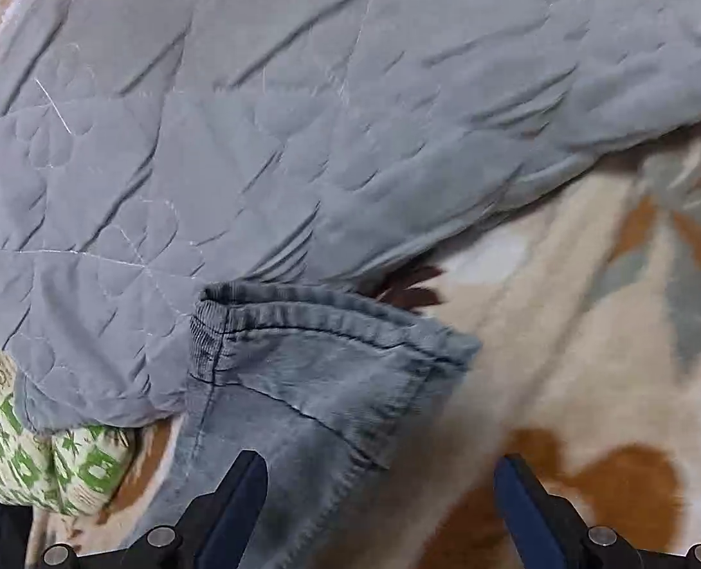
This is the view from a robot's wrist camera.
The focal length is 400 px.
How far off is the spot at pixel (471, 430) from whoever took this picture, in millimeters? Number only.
133
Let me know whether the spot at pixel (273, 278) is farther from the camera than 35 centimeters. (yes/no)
No.
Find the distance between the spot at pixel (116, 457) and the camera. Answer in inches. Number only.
10.6
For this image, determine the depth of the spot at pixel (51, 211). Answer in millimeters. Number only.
182
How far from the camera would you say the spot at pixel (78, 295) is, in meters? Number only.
0.201
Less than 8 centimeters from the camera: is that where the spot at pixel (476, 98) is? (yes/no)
No.
